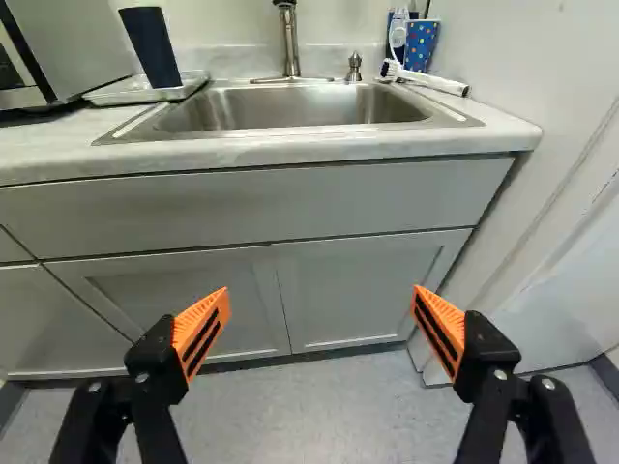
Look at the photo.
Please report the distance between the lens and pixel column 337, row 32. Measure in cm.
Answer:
~74.8cm
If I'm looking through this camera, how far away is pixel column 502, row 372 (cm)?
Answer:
~10.9cm
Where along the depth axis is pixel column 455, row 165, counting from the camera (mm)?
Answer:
~431mm
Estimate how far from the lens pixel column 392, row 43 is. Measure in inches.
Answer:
~28.3in
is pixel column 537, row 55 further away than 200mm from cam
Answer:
yes
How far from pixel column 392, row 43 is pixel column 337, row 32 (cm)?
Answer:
~18.5cm
